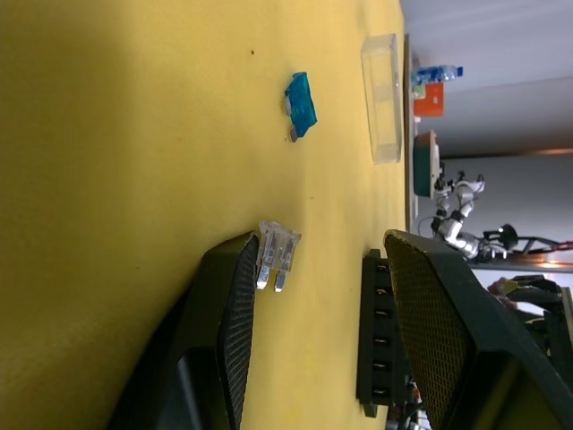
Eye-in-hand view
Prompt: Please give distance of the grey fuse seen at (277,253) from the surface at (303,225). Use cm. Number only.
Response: 3.2

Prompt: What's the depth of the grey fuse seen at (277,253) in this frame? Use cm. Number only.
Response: 10.5

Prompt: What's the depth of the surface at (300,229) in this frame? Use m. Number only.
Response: 0.130

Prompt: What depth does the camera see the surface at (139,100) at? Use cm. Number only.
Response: 6.1

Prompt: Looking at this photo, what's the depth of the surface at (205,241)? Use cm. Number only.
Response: 7.7

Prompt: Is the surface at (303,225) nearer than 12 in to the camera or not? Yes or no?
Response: yes

